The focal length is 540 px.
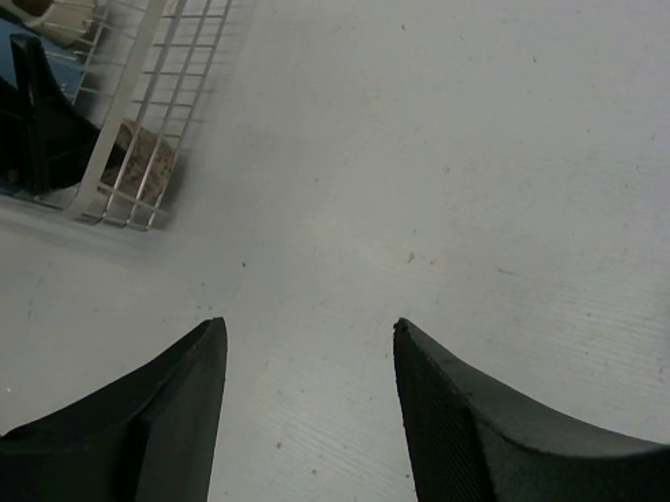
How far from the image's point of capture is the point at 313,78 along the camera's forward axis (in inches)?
17.48

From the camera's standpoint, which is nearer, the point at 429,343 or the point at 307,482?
the point at 429,343

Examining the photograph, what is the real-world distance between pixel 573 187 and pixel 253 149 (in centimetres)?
25.1

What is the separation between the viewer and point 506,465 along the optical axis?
0.202ft

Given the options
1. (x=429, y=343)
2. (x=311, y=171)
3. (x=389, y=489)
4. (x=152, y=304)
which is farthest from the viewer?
(x=152, y=304)

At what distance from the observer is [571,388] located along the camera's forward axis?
309mm

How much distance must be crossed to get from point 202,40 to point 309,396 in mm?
355

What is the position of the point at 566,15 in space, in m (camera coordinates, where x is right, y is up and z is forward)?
(0.155, 0.158, 0.363)

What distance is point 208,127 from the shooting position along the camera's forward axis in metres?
0.483

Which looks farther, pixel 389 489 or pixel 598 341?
pixel 389 489

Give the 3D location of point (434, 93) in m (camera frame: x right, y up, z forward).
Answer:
(0.072, 0.114, 0.392)

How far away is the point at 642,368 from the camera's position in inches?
11.67

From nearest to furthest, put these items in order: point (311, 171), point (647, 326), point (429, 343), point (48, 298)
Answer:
point (429, 343) → point (647, 326) → point (311, 171) → point (48, 298)

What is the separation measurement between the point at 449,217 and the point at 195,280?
0.216 m

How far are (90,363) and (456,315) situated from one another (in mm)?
332

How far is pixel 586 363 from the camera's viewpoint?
1.012ft

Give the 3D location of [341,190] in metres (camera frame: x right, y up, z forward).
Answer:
(0.005, 0.046, 0.405)

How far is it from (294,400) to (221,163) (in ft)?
0.700

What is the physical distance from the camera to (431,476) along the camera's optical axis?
0.100 meters

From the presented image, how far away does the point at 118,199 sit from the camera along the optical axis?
0.448m

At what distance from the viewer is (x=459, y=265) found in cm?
35.3

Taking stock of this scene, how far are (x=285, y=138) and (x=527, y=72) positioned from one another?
0.189m

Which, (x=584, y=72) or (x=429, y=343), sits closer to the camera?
(x=429, y=343)
